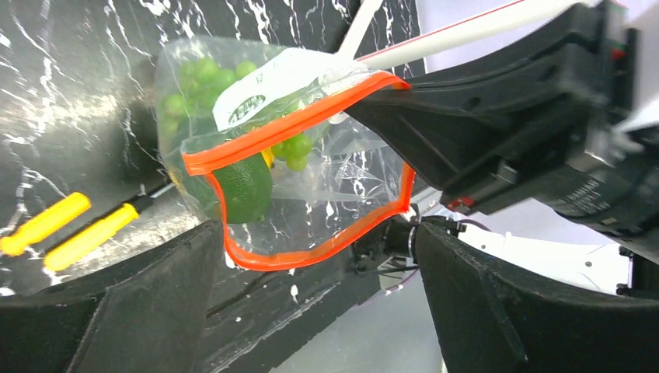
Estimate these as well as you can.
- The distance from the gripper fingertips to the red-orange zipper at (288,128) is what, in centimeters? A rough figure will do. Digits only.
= 5
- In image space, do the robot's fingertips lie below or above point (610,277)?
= above
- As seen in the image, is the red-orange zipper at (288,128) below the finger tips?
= no
